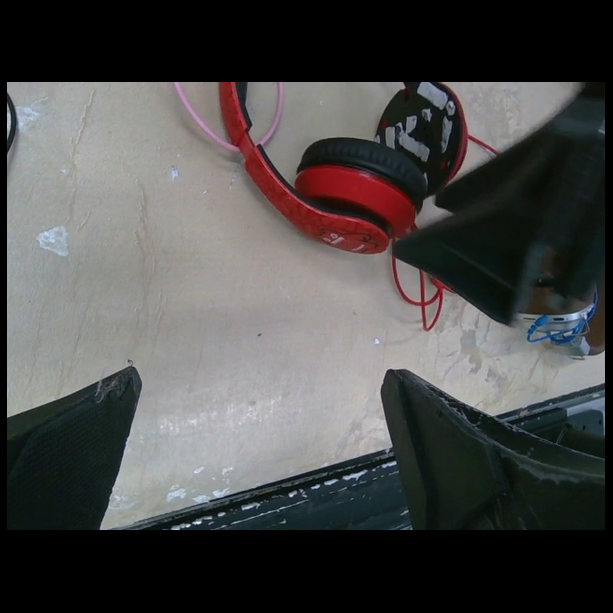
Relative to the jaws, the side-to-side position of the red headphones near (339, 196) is 3.8 cm to the right.
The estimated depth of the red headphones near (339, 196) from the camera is 25.1 cm.
